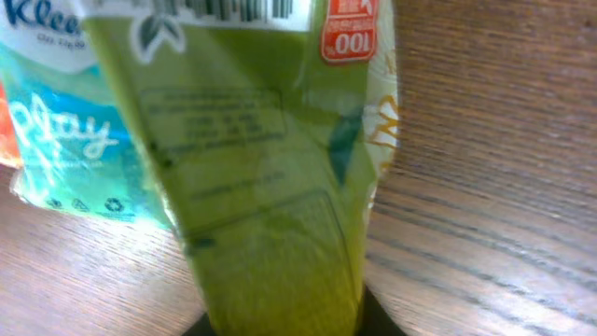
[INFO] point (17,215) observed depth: 0.150 metres
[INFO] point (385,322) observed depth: 0.060 metres
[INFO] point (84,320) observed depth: 0.157 metres
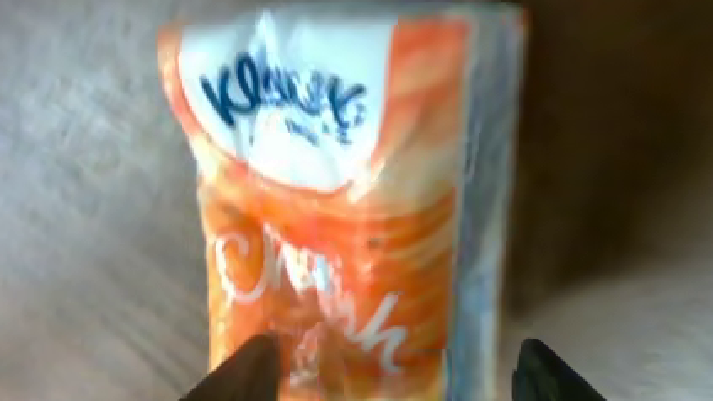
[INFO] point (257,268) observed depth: 0.095 metres
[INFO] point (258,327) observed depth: 0.097 metres
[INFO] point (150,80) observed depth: 0.127 metres
